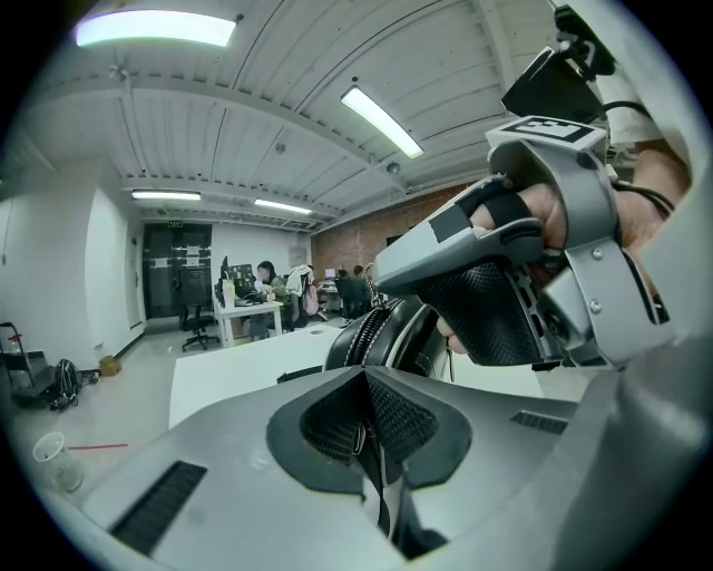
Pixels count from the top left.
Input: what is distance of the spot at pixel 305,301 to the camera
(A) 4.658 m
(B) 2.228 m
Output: (B) 2.228 m
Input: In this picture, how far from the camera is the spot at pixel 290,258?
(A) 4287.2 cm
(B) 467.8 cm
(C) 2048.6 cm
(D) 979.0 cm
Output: (B) 467.8 cm
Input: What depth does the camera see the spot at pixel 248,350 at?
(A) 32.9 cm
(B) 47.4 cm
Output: (B) 47.4 cm
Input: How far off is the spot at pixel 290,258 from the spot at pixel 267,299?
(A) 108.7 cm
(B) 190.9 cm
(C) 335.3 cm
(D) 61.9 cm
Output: (C) 335.3 cm
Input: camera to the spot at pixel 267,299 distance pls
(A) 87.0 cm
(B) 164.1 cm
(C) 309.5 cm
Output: (B) 164.1 cm
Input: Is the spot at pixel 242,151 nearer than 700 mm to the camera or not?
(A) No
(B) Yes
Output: (A) No
